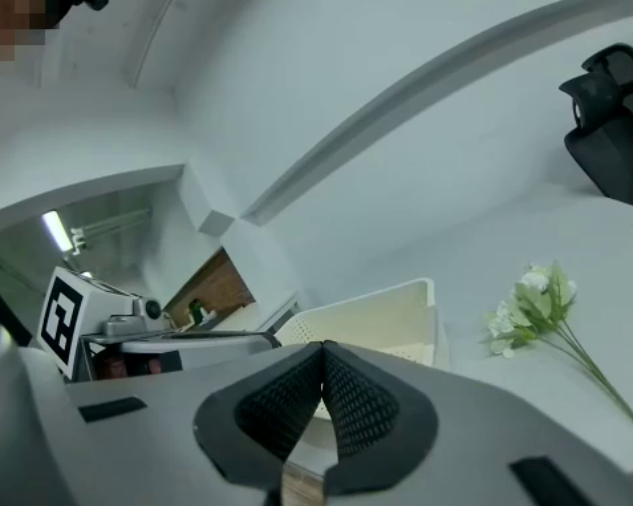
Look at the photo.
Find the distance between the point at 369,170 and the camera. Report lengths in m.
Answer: 1.07 meters
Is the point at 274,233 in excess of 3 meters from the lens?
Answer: no
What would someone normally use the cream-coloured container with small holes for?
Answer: It is normally used for holding, storing or carrying things.
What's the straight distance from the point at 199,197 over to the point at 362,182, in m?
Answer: 1.25 meters
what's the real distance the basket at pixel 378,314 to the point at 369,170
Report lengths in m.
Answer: 0.92 meters
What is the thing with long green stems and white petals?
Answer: It is a small bunch of white flowers, either real or artificial.
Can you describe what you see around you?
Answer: My dark gripper fingers are in front of me, with a cream basket just beyond them and white flowers lying on a white surface to the right. Part of a black chair shows at the right edge, and on the left there is a white box-like object with a black-and-white square marker. The room has white walls, and a lit ceiling light is visible in the background.
